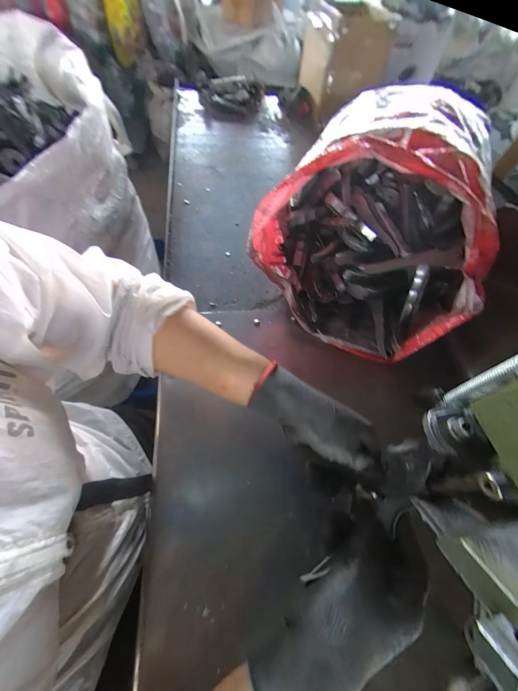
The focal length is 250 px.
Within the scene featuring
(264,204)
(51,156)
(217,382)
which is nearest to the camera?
(217,382)

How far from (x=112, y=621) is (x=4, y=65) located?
149.2 cm

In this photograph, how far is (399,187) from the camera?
0.377 metres

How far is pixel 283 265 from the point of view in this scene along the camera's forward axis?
484mm

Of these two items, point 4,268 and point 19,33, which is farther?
point 19,33

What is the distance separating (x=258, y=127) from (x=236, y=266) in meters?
0.743

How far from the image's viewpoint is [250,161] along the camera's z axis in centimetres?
76.5

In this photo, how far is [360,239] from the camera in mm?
393

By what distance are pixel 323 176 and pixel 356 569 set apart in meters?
0.488

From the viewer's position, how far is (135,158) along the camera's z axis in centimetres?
219.9

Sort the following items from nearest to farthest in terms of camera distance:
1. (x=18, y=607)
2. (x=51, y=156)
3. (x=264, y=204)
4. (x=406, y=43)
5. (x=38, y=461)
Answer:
(x=18, y=607)
(x=38, y=461)
(x=264, y=204)
(x=51, y=156)
(x=406, y=43)

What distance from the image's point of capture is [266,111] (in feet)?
3.235

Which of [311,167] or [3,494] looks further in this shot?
[311,167]

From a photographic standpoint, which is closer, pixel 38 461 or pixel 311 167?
pixel 38 461

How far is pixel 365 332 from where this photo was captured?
0.445 metres

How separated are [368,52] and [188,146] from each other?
586mm

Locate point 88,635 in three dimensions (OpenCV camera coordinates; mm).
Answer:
(-172, 292, 255)

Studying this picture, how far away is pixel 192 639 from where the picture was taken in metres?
0.253

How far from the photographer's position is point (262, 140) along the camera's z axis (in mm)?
844

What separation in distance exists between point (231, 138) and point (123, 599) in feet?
3.774

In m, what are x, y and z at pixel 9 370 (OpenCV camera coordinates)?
(-0.173, 0.018, 0.176)

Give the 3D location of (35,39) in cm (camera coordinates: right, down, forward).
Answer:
(-68.1, -93.2, 77.1)

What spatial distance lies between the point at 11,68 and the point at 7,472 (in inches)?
53.64
